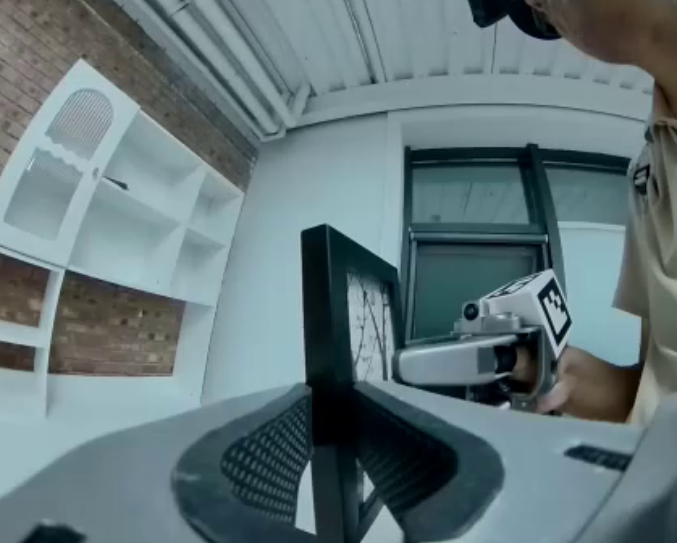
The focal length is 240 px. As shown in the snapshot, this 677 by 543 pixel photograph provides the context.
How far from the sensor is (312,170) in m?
1.61

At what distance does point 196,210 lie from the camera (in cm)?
125.9

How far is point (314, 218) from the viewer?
1.50 meters

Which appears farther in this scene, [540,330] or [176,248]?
[176,248]

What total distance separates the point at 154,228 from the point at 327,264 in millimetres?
1284

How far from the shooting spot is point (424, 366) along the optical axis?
164 millimetres

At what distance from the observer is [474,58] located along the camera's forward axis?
1185 mm

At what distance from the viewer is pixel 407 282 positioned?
1469 mm

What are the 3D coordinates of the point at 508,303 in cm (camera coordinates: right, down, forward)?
(16.2, 3.1, 20.8)

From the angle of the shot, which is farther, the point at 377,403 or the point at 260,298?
the point at 260,298

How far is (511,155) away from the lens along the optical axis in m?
1.55

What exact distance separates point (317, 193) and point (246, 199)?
1.936 feet

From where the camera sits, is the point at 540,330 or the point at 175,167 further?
the point at 175,167

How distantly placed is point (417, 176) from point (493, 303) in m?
1.76

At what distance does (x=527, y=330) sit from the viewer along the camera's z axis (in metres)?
0.17

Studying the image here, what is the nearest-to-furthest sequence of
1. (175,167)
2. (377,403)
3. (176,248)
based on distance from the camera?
(377,403), (176,248), (175,167)

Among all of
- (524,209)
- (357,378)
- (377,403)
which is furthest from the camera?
(524,209)

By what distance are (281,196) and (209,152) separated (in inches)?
22.81

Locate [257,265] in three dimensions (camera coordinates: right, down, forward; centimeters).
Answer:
(-52.2, -3.5, 152.8)

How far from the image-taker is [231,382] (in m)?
1.36

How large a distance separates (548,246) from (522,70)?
1.23 m

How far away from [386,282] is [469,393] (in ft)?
0.52

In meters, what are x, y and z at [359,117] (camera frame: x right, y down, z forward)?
(0.165, -1.146, 1.627)
